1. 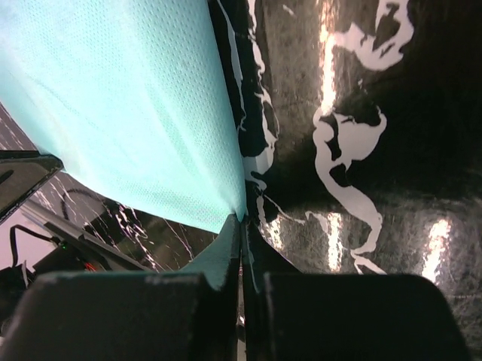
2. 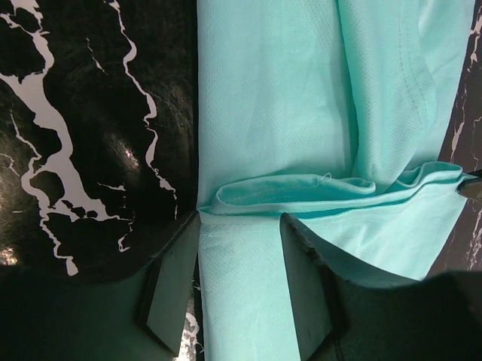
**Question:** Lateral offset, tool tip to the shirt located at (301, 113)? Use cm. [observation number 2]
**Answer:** right: 3.4

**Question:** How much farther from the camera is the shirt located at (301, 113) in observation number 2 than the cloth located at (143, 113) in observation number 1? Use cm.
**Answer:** 2.6

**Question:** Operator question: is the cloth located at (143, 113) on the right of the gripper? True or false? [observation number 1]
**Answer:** False.

